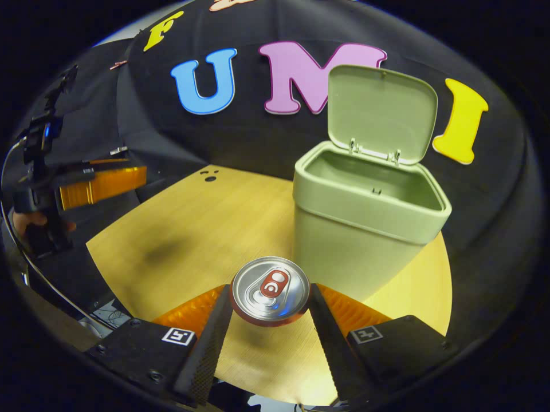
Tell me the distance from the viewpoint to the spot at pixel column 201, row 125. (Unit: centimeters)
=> 64.3 cm
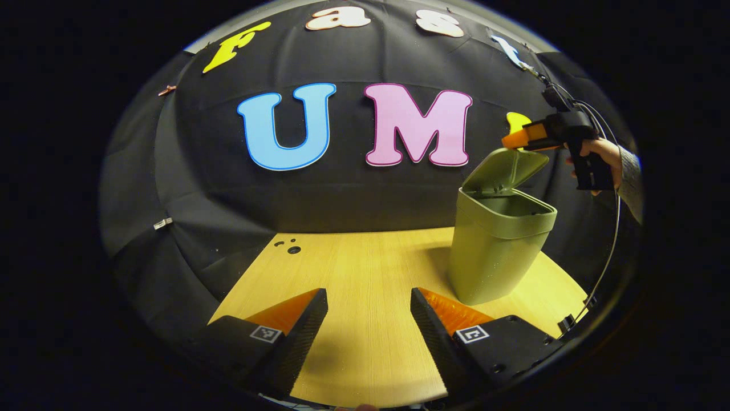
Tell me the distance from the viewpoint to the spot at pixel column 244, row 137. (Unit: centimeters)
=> 46.6 cm
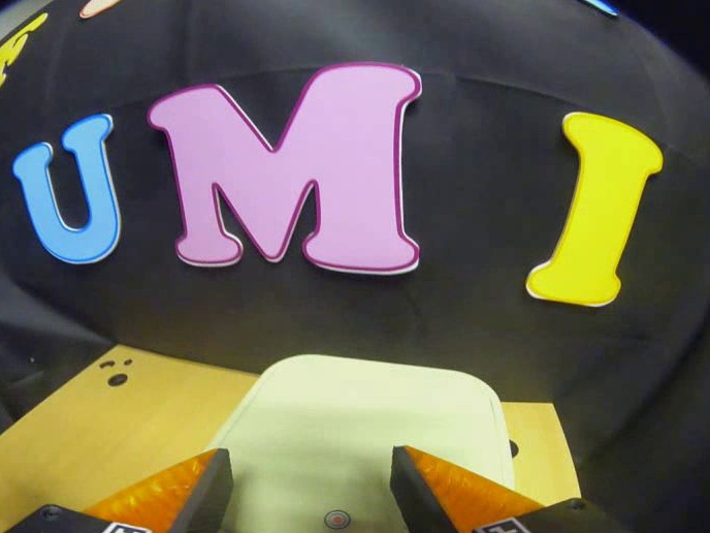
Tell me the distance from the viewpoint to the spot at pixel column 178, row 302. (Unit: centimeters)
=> 52.4 cm
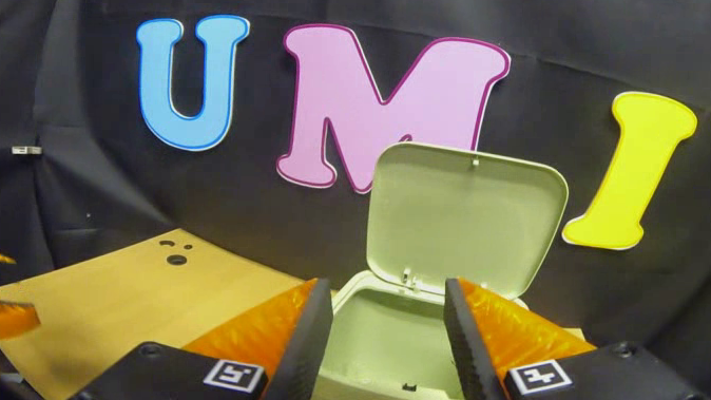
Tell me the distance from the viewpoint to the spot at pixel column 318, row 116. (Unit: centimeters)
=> 51.0 cm
